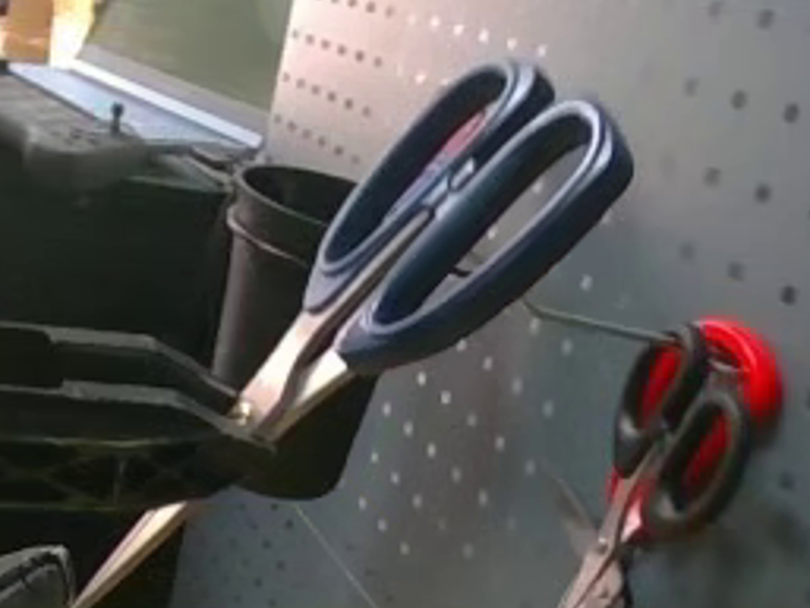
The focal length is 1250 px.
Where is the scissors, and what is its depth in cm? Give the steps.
Location: (392, 297)
Opposite edges: (249, 427), (575, 102)
Apparent span = √((575 - 249)² + (427 - 102)²) = 460 px
True span ≈ 10.2 cm
Depth = focal length · true span / apparent span = 1250 · 10.2 / 460 = 27.7 cm
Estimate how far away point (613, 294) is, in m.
0.416
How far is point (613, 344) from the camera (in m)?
0.414
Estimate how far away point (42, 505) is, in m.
0.265
